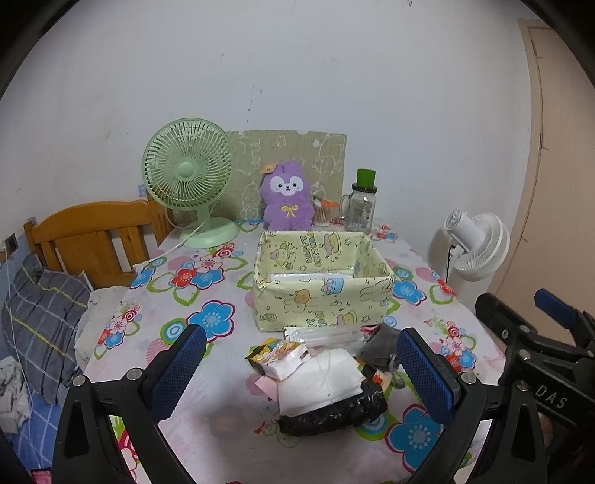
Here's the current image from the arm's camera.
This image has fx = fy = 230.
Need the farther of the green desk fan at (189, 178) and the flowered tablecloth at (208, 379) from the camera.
The green desk fan
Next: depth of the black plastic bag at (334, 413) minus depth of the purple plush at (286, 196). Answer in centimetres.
Around -39.9 cm
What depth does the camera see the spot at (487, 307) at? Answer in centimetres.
Around 10.8 cm
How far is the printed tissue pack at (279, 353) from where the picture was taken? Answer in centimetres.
Around 24.5 cm
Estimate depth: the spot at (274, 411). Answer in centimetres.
Around 22.6 cm
